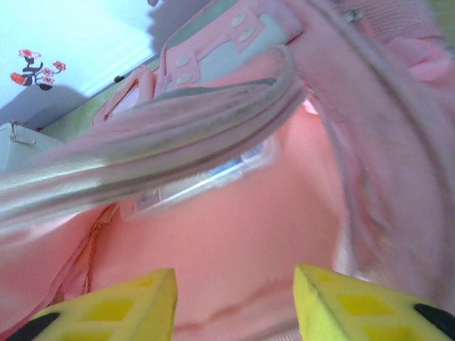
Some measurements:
Input: What is the two-direction offset between the gripper axis and the backpack located at (x=395, y=161)?
Output: right by 83 millimeters, up by 17 millimeters
Input: How far forward is the backpack located at (x=395, y=161), measured from the fingertips along where the gripper points?
Output: 61 millimeters
